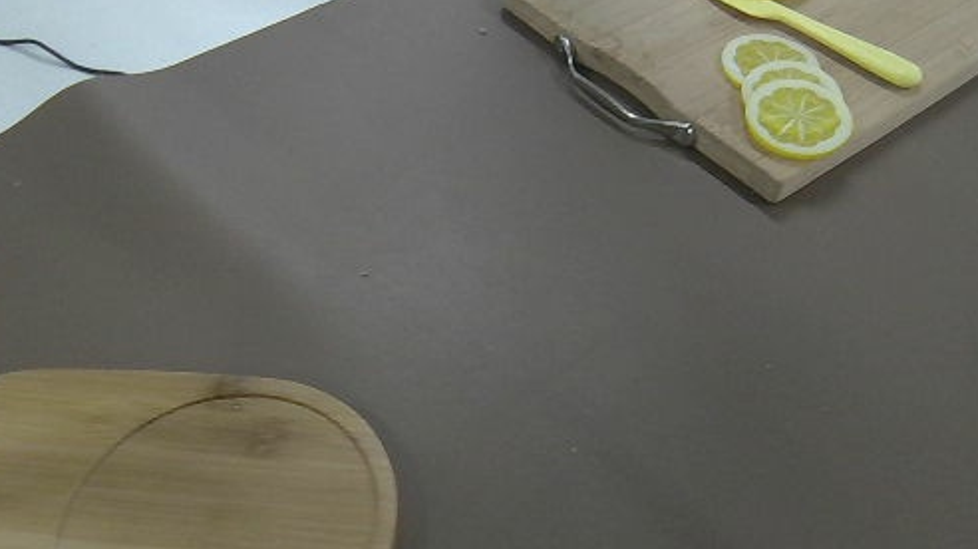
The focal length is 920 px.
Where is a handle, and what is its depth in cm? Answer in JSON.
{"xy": [879, 62], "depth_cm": 54.0}
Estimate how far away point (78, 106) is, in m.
0.52
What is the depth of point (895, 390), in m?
0.42
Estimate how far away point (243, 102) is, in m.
0.53
